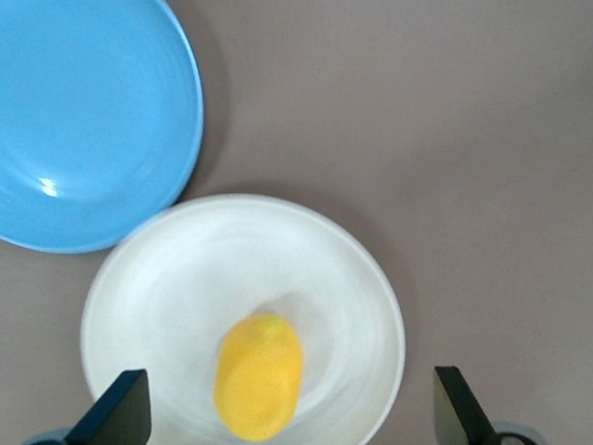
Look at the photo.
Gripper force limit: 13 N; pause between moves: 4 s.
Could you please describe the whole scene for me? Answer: Two round plates, one blue and one white, sit on a plain grey-brown surface. A yellow lemon-shaped object rests on the white plate. Two dark gripper fingers reach in from the bottom edge of the photo.
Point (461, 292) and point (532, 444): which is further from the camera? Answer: point (461, 292)
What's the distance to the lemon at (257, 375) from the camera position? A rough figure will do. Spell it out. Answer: twelve inches
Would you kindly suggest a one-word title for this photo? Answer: Lemon
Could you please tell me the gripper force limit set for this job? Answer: 13 N
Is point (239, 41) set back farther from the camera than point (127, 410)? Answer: yep
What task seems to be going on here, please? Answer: Picking or placing a lemon
